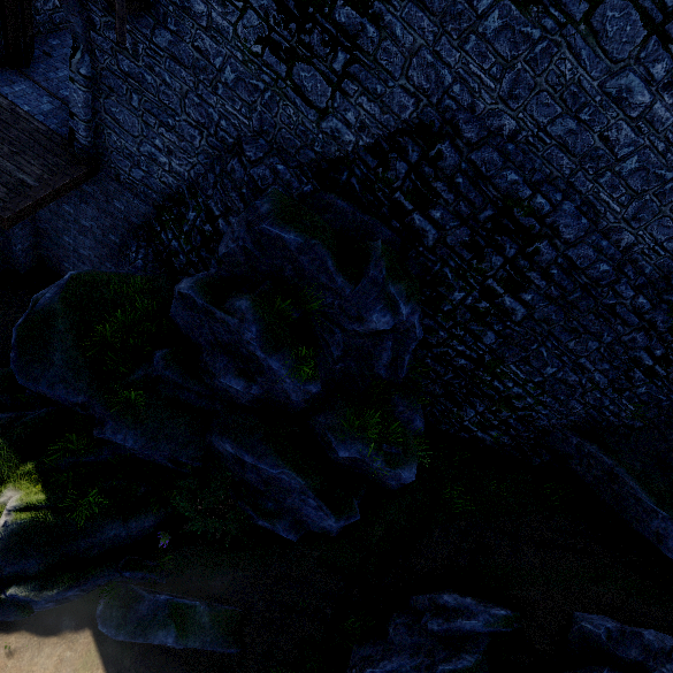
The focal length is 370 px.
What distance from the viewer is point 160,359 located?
347 inches

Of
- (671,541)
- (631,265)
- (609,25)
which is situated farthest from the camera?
(671,541)

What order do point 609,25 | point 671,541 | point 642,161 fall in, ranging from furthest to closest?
point 671,541, point 642,161, point 609,25

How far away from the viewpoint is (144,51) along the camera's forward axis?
25.6 feet

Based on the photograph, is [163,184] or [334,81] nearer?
[334,81]

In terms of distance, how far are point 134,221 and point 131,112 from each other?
3.23 meters

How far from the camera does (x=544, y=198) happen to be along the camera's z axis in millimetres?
7490

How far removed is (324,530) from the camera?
32.2 feet

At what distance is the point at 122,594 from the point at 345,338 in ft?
29.2

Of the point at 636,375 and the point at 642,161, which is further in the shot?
the point at 636,375

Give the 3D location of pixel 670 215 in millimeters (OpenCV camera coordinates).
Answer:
(6443, -2320, 7215)

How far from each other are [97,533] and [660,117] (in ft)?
47.0

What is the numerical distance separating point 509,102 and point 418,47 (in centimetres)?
187

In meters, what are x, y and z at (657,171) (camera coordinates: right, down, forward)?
(5.82, -2.97, 6.79)

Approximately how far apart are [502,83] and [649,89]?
225cm

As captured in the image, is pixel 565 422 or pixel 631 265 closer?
pixel 631 265

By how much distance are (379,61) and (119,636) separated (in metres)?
14.0

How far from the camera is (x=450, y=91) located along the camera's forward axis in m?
6.81

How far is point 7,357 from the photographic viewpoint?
39.4 ft

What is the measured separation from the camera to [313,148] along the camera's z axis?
8238 mm

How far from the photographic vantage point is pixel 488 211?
770cm

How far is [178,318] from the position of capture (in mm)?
8907

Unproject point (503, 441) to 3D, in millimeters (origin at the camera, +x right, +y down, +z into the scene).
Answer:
(5459, 3456, 12017)
